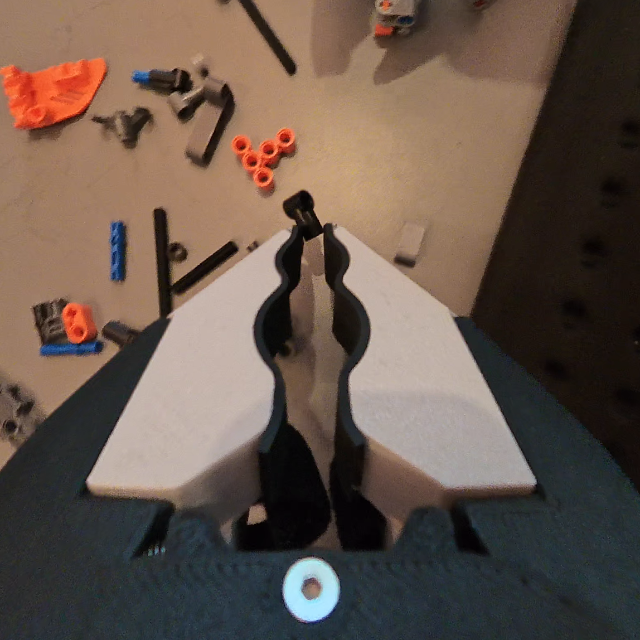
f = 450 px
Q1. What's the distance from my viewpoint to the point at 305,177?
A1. Close to 0.177 m.

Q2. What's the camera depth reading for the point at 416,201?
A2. I'd estimate 0.174 m.

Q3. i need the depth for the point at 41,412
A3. Somewhere near 0.186 m.

